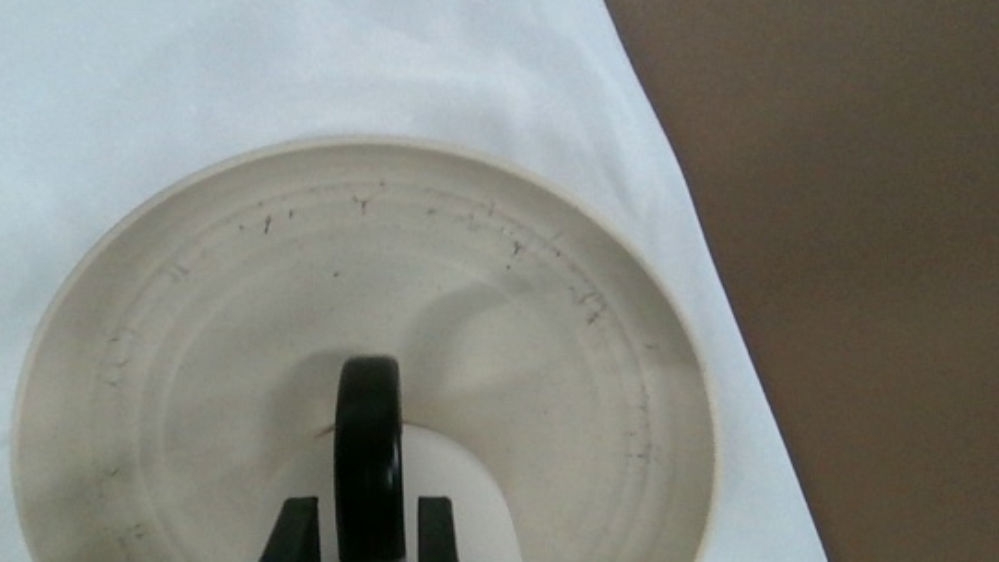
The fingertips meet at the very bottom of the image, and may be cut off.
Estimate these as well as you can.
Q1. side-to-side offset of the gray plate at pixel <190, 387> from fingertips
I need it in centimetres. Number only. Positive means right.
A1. -6.5

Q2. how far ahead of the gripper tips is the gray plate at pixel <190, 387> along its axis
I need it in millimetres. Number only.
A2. 82

